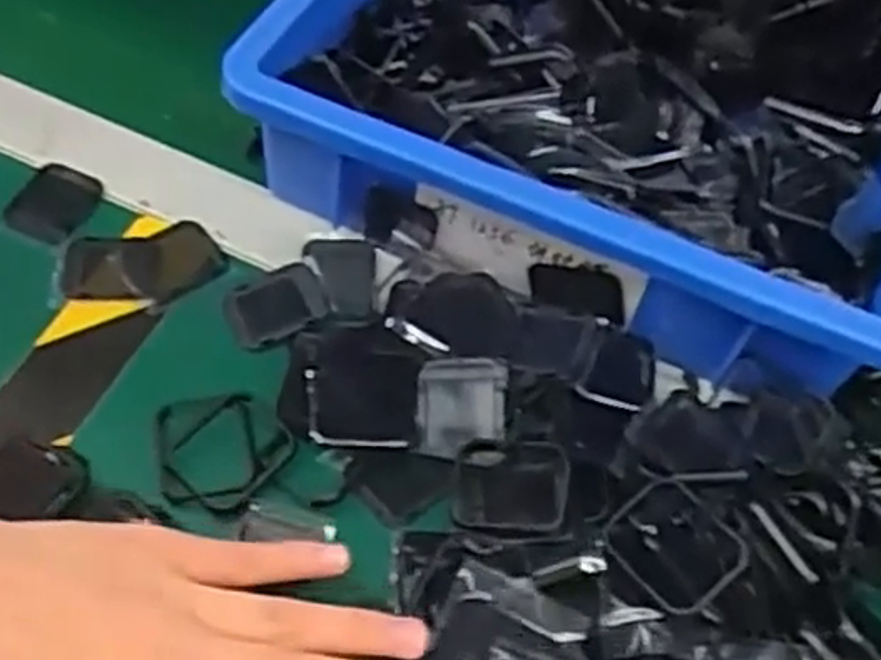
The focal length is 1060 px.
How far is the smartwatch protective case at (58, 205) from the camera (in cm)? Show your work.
Edges: (81, 172), (26, 238)
Real size ≈ 3.9 cm
Apparent size = sqrt((81 - 26)^2 + (238 - 172)^2) = 86 px
Depth = focal length * real size / apparent size = 1060 * 3.9 / 86 = 48.1 cm
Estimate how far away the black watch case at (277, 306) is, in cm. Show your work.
Edges: (229, 326), (321, 280)
Real size ≈ 4.3 cm
Apparent size = sqrt((321 - 229)^2 + (326 - 280)^2) = 103 px
Depth = focal length * real size / apparent size = 1060 * 4.3 / 103 = 44.3 cm
